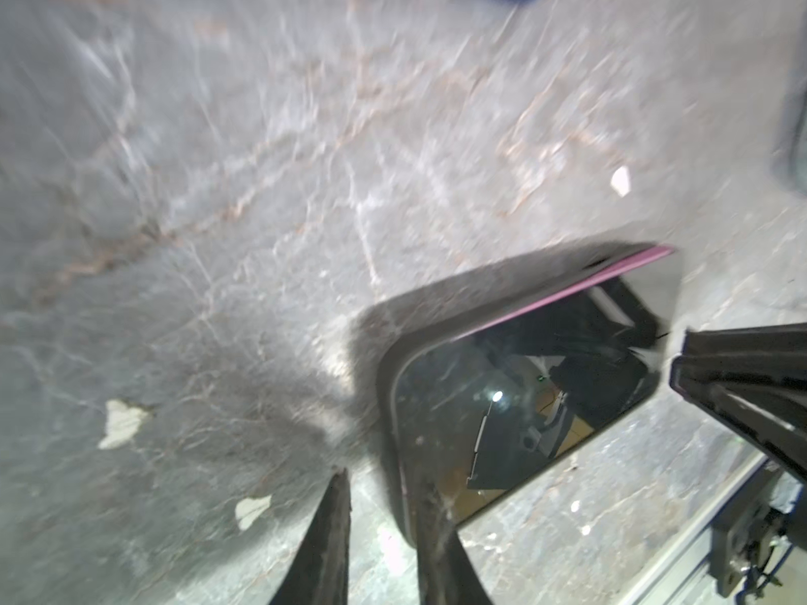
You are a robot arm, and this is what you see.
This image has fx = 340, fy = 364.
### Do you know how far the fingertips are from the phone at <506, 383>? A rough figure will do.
0.05 m

